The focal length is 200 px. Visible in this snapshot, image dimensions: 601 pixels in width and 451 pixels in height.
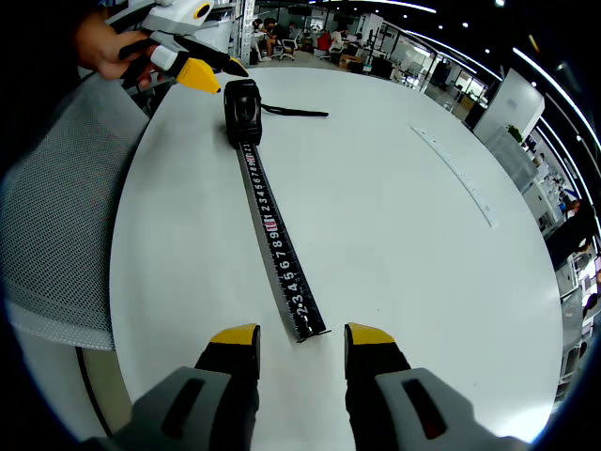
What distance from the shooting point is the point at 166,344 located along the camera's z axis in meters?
0.12

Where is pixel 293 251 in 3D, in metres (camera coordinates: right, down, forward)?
(-0.009, 0.017, 0.167)

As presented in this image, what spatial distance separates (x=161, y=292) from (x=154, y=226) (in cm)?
7.4

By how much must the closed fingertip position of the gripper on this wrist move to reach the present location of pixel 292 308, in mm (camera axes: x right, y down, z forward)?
(-13, -4, 15)

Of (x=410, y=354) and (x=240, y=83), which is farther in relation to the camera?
(x=240, y=83)

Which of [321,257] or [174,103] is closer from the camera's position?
[321,257]

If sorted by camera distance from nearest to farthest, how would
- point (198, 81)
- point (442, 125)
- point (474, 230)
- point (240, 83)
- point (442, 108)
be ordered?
point (198, 81), point (240, 83), point (474, 230), point (442, 125), point (442, 108)

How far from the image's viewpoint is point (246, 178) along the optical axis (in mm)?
212

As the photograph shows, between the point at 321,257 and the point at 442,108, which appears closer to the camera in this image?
the point at 321,257

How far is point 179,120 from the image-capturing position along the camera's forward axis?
275mm

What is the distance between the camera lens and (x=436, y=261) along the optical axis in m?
0.20

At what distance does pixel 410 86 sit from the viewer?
340.7cm

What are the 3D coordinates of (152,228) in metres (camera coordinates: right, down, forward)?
(-0.161, -0.003, 0.166)

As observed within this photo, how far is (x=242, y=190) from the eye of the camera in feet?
0.68

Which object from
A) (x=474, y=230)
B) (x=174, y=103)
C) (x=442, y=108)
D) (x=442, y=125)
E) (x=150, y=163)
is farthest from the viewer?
(x=442, y=108)

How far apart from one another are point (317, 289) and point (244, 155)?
0.17 meters

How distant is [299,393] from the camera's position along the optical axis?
11.7 centimetres

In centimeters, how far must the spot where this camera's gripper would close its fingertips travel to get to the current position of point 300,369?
4.7

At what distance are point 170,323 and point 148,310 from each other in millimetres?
27

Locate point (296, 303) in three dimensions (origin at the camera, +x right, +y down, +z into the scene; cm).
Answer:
(-0.6, 5.4, 14.3)

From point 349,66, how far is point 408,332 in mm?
4514

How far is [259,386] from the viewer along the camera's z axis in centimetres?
11.6

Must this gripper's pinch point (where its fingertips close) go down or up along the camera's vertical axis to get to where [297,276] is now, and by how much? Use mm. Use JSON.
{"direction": "up", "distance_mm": 26}

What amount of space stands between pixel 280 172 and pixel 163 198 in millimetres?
144

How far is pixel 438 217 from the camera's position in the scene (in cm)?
23.4

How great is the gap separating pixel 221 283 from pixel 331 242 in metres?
0.11

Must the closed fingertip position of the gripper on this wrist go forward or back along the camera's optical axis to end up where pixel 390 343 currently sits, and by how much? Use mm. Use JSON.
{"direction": "back", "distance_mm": 46}
